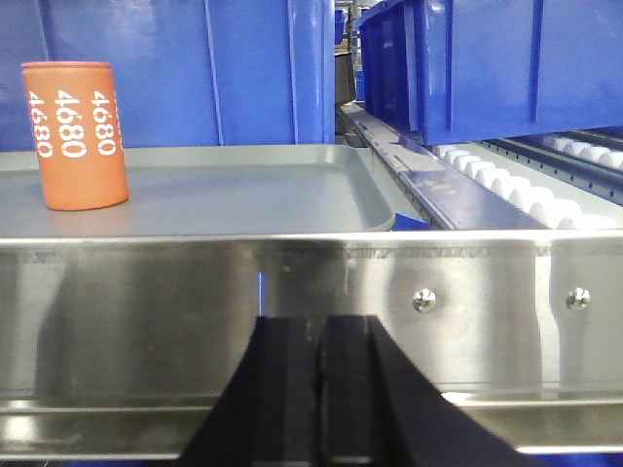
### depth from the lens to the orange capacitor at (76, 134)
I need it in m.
0.269 m

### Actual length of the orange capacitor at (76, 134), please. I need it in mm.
83 mm

